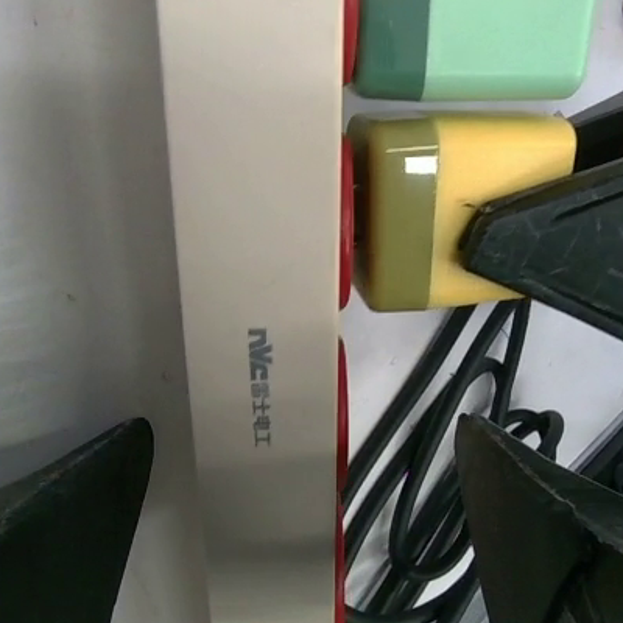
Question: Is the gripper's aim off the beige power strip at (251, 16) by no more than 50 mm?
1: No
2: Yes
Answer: 1

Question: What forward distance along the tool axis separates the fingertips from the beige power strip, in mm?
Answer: 12 mm.

